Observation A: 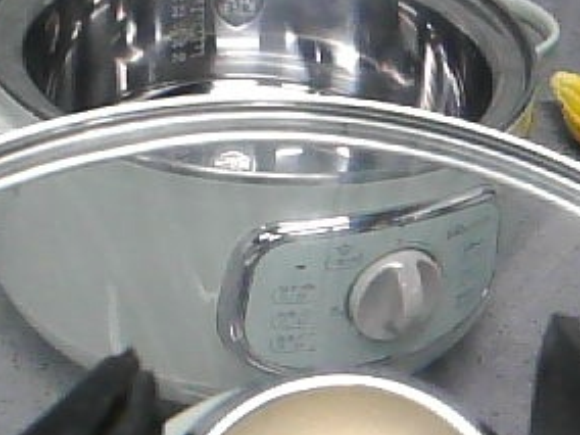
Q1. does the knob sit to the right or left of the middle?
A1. right

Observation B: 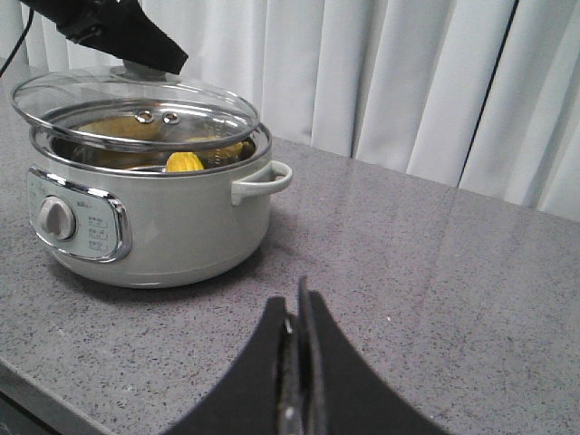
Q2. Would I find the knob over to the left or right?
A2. left

